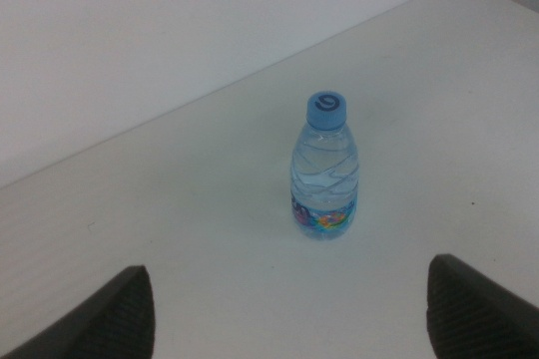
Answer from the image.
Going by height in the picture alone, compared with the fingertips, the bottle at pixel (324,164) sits higher.
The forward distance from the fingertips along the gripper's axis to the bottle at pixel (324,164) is 26 cm.
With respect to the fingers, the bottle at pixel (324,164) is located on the right.
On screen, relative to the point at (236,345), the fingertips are higher.
